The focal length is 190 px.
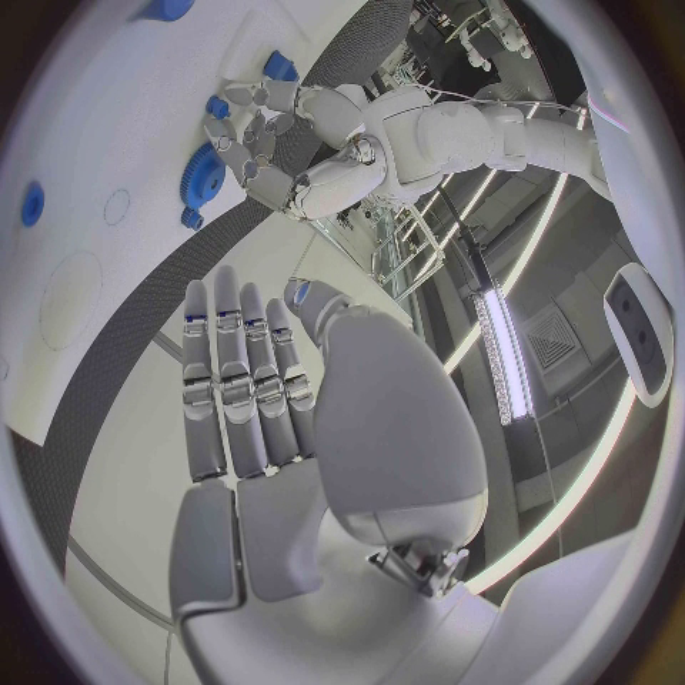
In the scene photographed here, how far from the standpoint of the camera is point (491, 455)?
1.491 metres

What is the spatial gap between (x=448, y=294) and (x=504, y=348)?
231.2cm

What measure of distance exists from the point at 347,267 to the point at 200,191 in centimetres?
116.1

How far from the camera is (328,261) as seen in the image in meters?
1.202

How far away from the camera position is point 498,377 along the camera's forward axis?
19.39 inches

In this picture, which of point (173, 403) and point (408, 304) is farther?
point (408, 304)

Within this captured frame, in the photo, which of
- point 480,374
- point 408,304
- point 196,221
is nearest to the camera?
point 196,221

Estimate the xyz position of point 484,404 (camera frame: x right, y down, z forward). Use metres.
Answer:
(1.629, 0.562, 1.712)

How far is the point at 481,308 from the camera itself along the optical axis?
57.1cm

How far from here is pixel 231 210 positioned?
0.285 m

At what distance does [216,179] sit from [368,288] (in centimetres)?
122.0

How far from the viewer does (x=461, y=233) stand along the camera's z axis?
0.609 m

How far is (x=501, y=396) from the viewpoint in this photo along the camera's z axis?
0.474 m

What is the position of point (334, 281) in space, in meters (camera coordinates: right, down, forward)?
(-0.011, -0.298, 1.198)

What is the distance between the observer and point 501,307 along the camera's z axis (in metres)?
0.508

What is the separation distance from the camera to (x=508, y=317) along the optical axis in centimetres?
48.5

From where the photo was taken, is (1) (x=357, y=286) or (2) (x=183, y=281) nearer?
(2) (x=183, y=281)

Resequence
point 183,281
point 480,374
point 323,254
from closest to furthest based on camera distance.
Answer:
point 183,281, point 323,254, point 480,374

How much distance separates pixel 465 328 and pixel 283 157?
8.253 ft

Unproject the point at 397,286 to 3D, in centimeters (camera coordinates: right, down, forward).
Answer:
(86.9, -62.4, 263.0)

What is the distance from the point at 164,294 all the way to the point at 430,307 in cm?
292.3

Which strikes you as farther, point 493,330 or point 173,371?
point 173,371

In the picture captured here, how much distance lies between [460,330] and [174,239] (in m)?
2.720
